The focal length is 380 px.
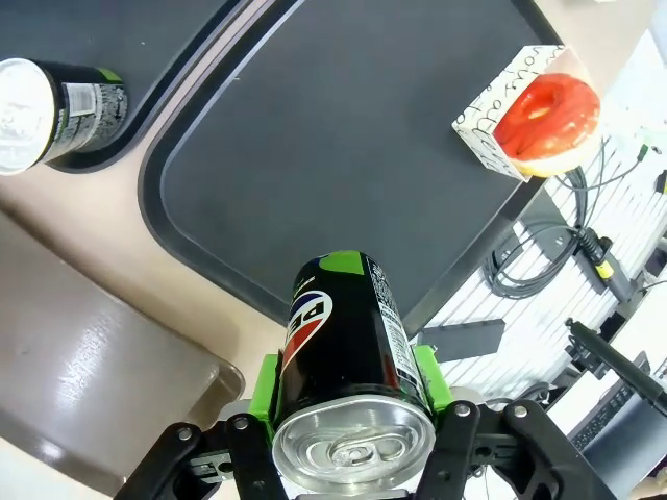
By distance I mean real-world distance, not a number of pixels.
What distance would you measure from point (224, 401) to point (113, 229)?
0.573 feet

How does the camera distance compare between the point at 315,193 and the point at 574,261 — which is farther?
the point at 574,261

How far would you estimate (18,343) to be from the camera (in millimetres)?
259

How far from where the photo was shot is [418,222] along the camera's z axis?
299mm

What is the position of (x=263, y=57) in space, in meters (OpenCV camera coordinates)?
(-0.047, -0.132, 0.227)

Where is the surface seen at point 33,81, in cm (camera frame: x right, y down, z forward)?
(-12.4, -7.2, 10.8)

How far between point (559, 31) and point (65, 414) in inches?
24.05

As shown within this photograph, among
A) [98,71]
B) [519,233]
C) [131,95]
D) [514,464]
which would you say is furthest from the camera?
[519,233]

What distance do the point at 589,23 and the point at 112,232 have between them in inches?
18.42

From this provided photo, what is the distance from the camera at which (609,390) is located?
0.68 metres

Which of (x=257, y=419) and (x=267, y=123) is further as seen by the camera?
(x=267, y=123)

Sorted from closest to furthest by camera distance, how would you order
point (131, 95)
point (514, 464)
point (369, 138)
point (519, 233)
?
point (514, 464)
point (131, 95)
point (369, 138)
point (519, 233)

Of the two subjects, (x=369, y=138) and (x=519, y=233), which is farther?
(x=519, y=233)

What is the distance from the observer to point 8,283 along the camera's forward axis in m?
0.24

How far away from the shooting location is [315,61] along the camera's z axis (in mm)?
235

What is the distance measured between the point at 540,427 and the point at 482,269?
46.3 centimetres

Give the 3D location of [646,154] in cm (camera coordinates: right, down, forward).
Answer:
(57.8, -18.5, 50.7)

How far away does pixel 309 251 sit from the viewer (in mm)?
288

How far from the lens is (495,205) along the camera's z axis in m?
0.31

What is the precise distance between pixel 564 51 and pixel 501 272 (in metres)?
0.35

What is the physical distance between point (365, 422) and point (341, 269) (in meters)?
0.08

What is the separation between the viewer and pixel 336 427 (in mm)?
97

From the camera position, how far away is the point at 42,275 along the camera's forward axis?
244 mm
